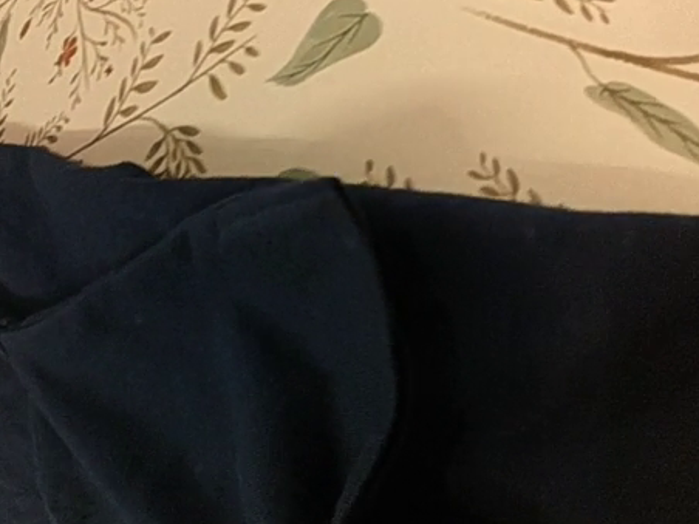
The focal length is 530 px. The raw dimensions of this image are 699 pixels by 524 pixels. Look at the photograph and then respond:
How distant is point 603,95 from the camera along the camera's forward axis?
0.096 m

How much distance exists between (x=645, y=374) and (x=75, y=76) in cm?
19.8

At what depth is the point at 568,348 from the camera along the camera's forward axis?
0.091m

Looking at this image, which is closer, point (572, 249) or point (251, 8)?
point (572, 249)

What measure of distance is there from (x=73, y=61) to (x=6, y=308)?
0.312ft

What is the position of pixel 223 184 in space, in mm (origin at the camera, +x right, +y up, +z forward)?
(-30, 19, 124)

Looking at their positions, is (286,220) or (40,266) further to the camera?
(40,266)

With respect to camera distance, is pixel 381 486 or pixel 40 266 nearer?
pixel 381 486

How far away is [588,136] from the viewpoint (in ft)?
0.320

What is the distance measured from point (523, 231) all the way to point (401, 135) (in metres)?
0.036

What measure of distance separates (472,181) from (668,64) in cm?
5.0

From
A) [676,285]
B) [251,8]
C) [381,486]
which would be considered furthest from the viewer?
[251,8]

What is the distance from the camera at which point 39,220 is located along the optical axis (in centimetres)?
15.7

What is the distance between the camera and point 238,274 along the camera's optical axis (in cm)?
11.6

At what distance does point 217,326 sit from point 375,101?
0.210 feet

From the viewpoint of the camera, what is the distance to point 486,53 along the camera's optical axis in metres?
0.107

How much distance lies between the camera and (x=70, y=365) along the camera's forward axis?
0.139 m

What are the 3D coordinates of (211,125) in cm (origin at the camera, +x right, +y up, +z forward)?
(-3.8, 3.7, 13.8)

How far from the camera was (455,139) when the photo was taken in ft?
0.359

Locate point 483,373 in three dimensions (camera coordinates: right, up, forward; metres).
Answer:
(0.026, -0.021, 0.098)

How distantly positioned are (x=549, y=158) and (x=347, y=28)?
5.9 centimetres

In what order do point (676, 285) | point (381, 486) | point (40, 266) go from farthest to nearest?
point (40, 266), point (381, 486), point (676, 285)

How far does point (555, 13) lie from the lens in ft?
0.328
